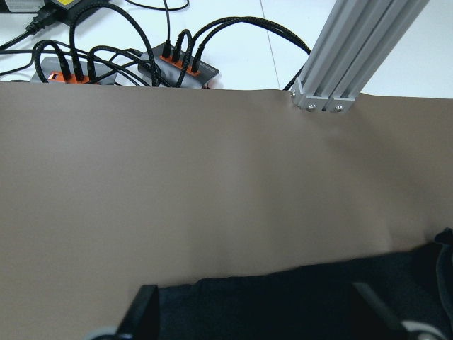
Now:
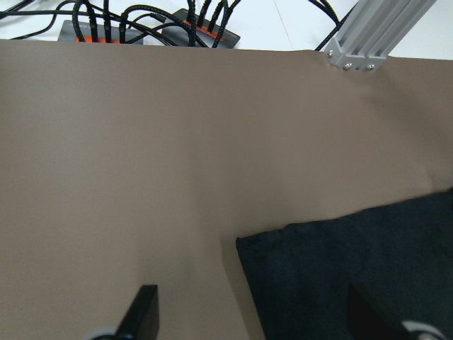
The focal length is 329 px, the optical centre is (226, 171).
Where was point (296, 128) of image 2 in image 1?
[240, 171]
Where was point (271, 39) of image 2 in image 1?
[251, 75]
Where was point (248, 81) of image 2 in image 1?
[199, 120]
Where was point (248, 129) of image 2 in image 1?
[186, 170]
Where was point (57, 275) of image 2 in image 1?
out of view
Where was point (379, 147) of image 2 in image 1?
[332, 196]
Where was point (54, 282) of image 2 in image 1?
out of view
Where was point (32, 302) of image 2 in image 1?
out of view
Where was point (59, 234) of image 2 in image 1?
out of view
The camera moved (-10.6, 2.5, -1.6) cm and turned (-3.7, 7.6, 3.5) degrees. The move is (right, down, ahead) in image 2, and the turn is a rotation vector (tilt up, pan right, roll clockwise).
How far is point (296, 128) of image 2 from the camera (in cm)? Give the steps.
In image 1: (240, 171)
Lens distortion: small
Without the rotation = (240, 171) rotated by (3.7, -7.6, -3.5) degrees = (196, 150)
Disparity in x = 196 - 296 = -100 px
Pixels from centre = 196 - 226 = -30 px
Depth = (focal length * move right - pixels from centre * move ahead) / disparity = (329 * (-10.6) - (-30) * (-1.6)) / (-100) = (-3487.4 - 48) / (-100) = -3535.4 / (-100) = 35.4 cm
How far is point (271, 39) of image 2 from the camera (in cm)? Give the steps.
In image 1: (251, 75)
Lens distortion: small
Without the rotation = (251, 75) rotated by (3.7, -7.6, -3.5) degrees = (201, 51)
Disparity in x = 201 - 271 = -70 px
Pixels from centre = 201 - 226 = -25 px
Depth = (focal length * move right - pixels from centre * move ahead) / disparity = (329 * (-10.6) - (-25) * (-1.6)) / (-70) = (-3487.4 - 40) / (-70) = -3527.4 / (-70) = 50.4 cm
